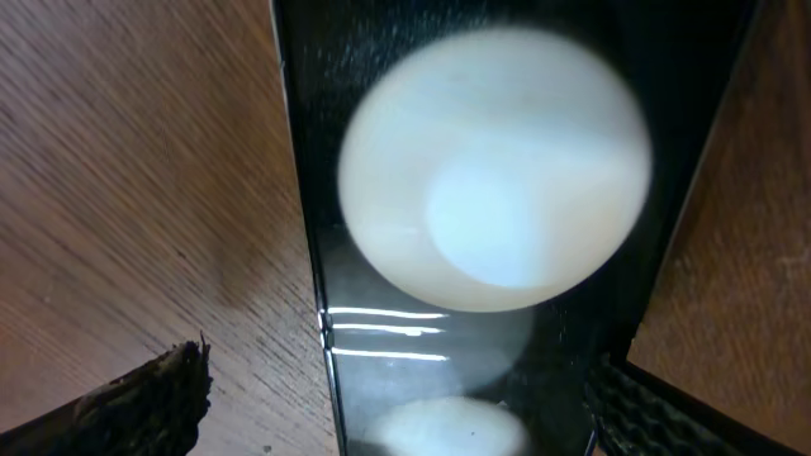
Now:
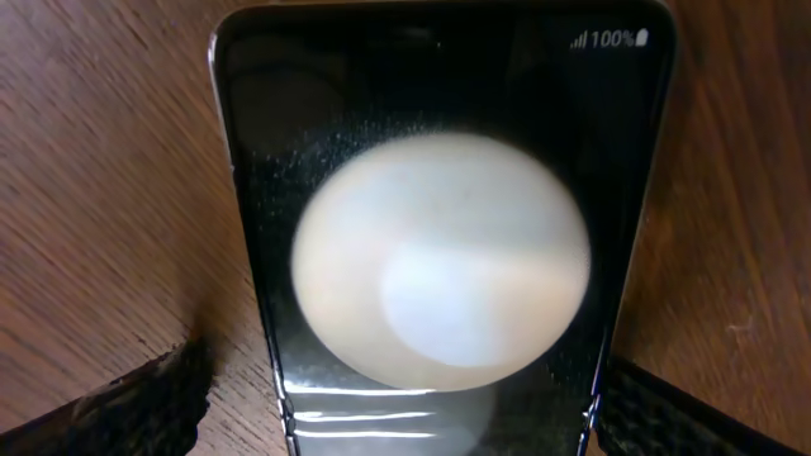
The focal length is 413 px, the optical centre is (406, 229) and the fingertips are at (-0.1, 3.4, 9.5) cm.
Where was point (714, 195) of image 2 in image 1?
[785, 113]
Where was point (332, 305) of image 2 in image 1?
[378, 215]
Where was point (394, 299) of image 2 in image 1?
[440, 210]
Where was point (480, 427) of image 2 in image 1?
[517, 352]
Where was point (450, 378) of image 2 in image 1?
[492, 298]
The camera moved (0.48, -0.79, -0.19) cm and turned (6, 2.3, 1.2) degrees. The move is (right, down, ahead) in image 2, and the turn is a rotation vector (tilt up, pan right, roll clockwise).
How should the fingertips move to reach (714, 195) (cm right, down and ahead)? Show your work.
Match in image 1: (785, 113)
Lens distortion: small
With the camera's turn undone = (785, 113) rotated by (-6, -2.3, -1.2) degrees = (745, 154)
Shift in y = 154 − 195 = -41 px
Pixels from centre = 154 − 229 = -75 px
Depth = (focal length × move down − pixels from centre × move ahead) / shift = (413 × (-0.79) − (-75) × (-0.19)) / (-41) = (-326.27 − 14.25) / (-41) = -340.52 / (-41) = 8.3 cm
Right of the camera = (x − centre x) × depth / focal length = (714 − 406) × 8.3 / 413 = 6.2 cm
Down from the camera = (y − centre y) × depth / focal length = (195 − 229) × 8.3 / 413 = -0.7 cm
From the fingertips = (right, down, depth) − fingertips = (6.2, -0.7, 8.3) − (-0.1, 3.4, 9.5) = (6.3, -4.1, -1.2) cm
If I closed now, would that point be between the fingertips? no
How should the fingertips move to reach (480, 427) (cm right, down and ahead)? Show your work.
Match in image 1: (517, 352)
Lens distortion: small
With the camera's turn undone = (517, 352) rotated by (-6, -2.3, -1.2) degrees = (506, 397)
Shift in y = 397 − 427 = -30 px
Pixels from centre = 397 − 229 = 168 px
Depth = (focal length × move down − pixels from centre × move ahead) / shift = (413 × (-0.79) − 168 × (-0.19)) / (-30) = (-326.27 − (-31.92)) / (-30) = -294.35 / (-30) = 9.8 cm
Right of the camera = (x − centre x) × depth / focal length = (480 − 406) × 9.8 / 413 = 1.8 cm
Down from the camera = (y − centre y) × depth / focal length = (427 − 229) × 9.8 / 413 = 4.7 cm
From the fingertips = (right, down, depth) − fingertips = (1.8, 4.7, 9.8) − (-0.1, 3.4, 9.5) = (1.9, 1.3, 0.3) cm
If I closed now, would that point be between the fingertips? maybe
